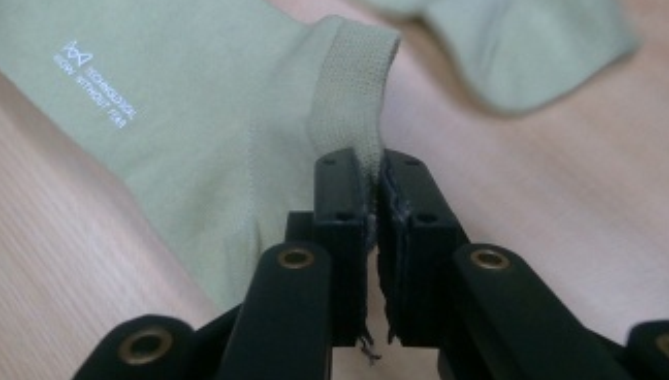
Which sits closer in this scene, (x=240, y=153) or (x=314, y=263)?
(x=314, y=263)

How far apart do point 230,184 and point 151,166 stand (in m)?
0.029

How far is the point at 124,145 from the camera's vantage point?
0.484 feet

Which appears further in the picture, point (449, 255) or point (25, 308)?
point (25, 308)

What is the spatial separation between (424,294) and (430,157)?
8.6cm

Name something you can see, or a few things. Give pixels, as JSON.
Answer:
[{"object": "ribbed cuff", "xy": [354, 93]}]

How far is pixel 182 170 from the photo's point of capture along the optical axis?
142 millimetres

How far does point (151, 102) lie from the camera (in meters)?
0.151

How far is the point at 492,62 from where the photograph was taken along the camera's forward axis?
0.551 ft

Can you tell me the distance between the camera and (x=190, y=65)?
0.506 feet

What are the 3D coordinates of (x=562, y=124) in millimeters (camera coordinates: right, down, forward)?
(81, -23, 160)

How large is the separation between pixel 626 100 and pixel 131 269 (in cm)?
18.3

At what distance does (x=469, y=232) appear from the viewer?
0.149 meters

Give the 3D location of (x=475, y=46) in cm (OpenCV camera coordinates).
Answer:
(5.4, -5.5, 17.0)

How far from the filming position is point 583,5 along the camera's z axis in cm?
17.4

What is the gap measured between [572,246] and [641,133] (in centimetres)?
5.0

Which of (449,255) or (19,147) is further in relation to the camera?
(19,147)

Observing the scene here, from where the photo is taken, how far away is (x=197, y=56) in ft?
0.510
